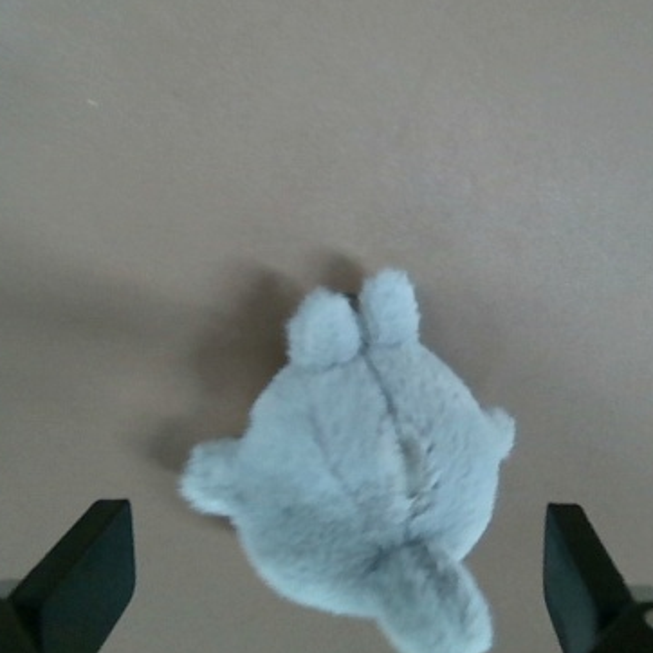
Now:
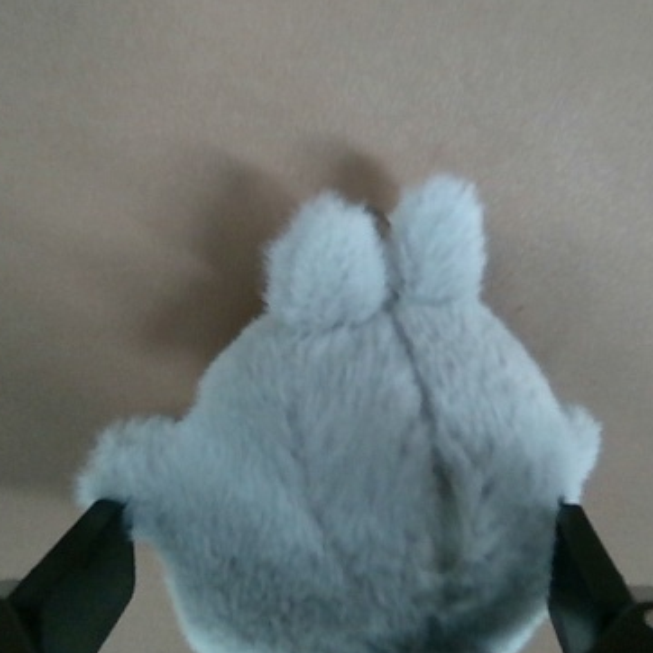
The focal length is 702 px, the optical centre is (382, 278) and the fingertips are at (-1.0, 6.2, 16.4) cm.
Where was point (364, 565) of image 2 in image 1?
[363, 496]
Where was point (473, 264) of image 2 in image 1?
[412, 320]
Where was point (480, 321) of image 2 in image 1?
[419, 354]
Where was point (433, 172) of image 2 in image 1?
[384, 266]
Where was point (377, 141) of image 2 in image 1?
[351, 249]
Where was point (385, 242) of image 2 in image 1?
[357, 313]
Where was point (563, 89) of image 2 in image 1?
[471, 206]
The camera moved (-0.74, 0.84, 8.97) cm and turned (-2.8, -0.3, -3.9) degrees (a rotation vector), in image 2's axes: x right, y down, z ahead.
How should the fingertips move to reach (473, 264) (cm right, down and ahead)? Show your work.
Same point in image 1: (412, 320)
Lens distortion: small
With the camera's turn undone = (412, 320) rotated by (2.8, 0.3, 3.9) degrees = (414, 288)
Parallax in x = 414 - 473 = -59 px
Pixels from centre = 414 - 382 = 32 px
Depth = (focal length · move right - pixels from centre · move ahead) / parallax = (702 · (-0.74) - 32 · 8.97) / (-59) = (-519.48 - 287.04) / (-59) = -806.52 / (-59) = 13.7 cm
Right of the camera = (x - centre x) · depth / focal length = (473 - 382) · 13.7 / 702 = 1.8 cm
Down from the camera = (y - centre y) · depth / focal length = (264 - 278) · 13.7 / 702 = -0.3 cm
From the fingertips = (right, down, depth) - fingertips = (1.8, -0.3, 13.7) - (-1.0, 6.2, 16.4) = (2.8, -6.5, -2.7) cm
Between the fingers? no
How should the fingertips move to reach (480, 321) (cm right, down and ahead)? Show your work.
Same point in image 1: (419, 354)
Lens distortion: small
With the camera's turn undone = (419, 354) rotated by (2.8, 0.3, 3.9) degrees = (418, 322)
Parallax in x = 418 - 480 = -62 px
Pixels from centre = 418 - 382 = 36 px
Depth = (focal length · move right - pixels from centre · move ahead) / parallax = (702 · (-0.74) - 36 · 8.97) / (-62) = (-519.48 - 322.92) / (-62) = -842.4 / (-62) = 13.6 cm
Right of the camera = (x - centre x) · depth / focal length = (480 - 382) · 13.6 / 702 = 1.9 cm
Down from the camera = (y - centre y) · depth / focal length = (321 - 278) · 13.6 / 702 = 0.8 cm
From the fingertips = (right, down, depth) - fingertips = (1.9, 0.8, 13.6) - (-1.0, 6.2, 16.4) = (2.9, -5.4, -2.8) cm
Between the fingers? no
